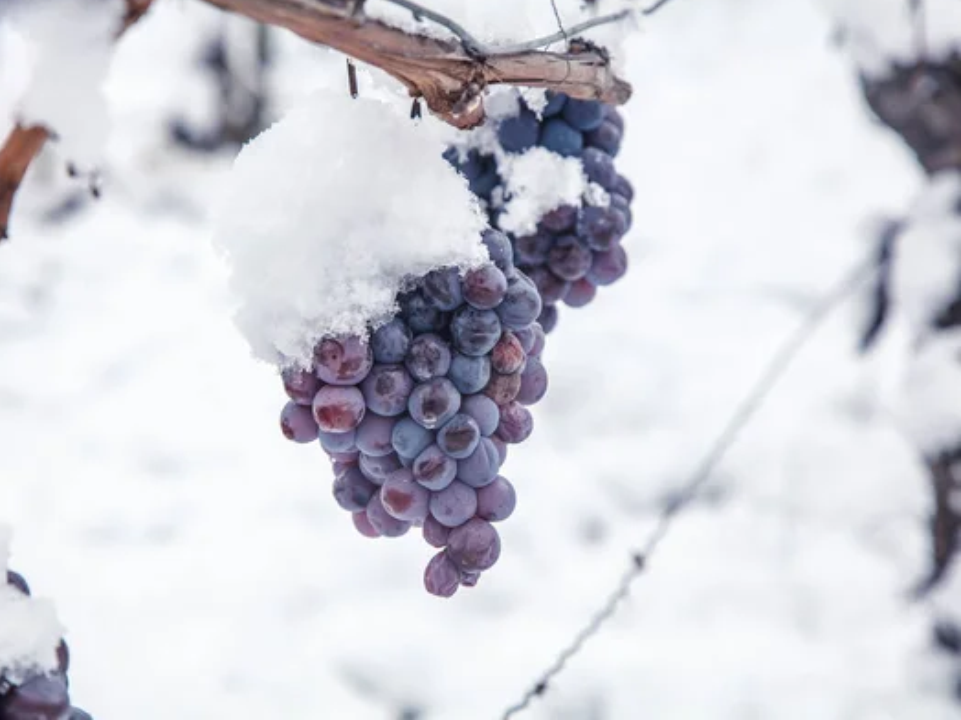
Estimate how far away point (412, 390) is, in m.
0.860
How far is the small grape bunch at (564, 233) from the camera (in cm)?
93.1
